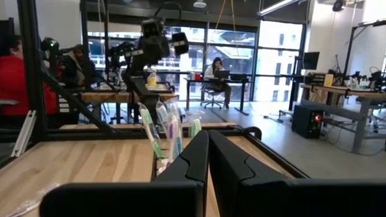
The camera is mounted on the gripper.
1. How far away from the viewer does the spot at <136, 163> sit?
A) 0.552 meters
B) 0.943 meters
A) 0.552 meters
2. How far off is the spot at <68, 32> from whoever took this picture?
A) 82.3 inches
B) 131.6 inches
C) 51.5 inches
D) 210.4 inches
B) 131.6 inches
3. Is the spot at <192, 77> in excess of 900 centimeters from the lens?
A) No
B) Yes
A) No
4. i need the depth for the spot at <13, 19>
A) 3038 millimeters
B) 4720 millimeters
A) 3038 millimeters
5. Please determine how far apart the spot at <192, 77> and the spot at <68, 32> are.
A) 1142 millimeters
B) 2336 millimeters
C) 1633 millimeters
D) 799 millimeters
B) 2336 millimeters
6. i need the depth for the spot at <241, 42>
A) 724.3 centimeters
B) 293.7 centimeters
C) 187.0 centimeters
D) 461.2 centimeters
D) 461.2 centimeters
